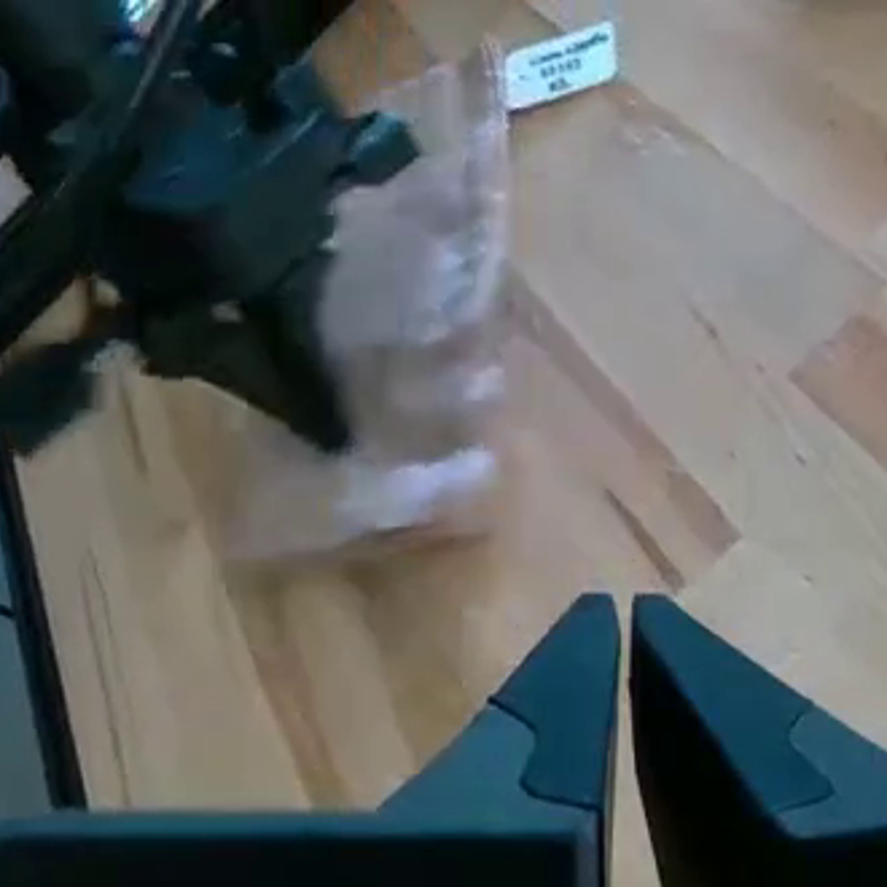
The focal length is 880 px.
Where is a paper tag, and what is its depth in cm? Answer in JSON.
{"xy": [563, 65], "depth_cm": 38.6}
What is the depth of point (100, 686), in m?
0.375
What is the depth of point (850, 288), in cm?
28.2
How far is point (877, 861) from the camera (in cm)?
4.5
